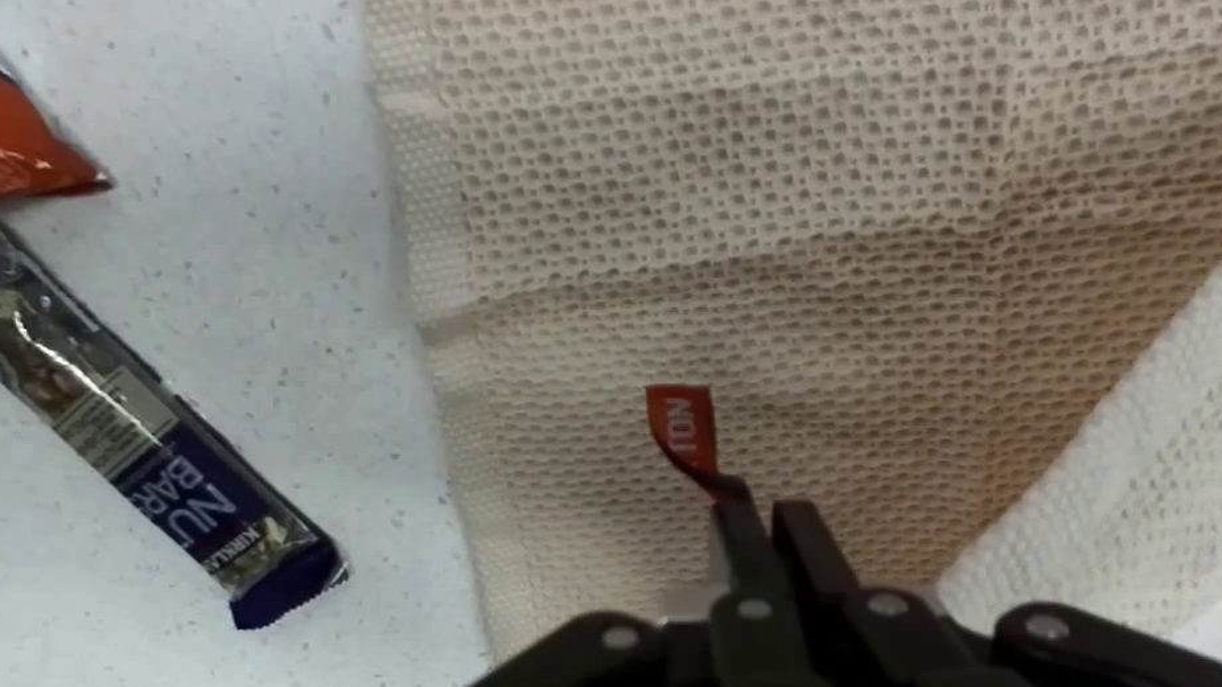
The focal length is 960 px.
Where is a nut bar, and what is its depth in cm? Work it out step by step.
Position in the image: (135, 420)
Opposite edges: (78, 454), (156, 375)
Apparent size = sqrt((156 - 78)^2 + (454 - 375)^2) = 111 px
True size: about 3.5 cm
Distance from the camera = focal length * true size / apparent size = 960 * 3.5 / 111 = 30.3 cm
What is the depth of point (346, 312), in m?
0.29
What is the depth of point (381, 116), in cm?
25.7
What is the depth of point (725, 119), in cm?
24.1
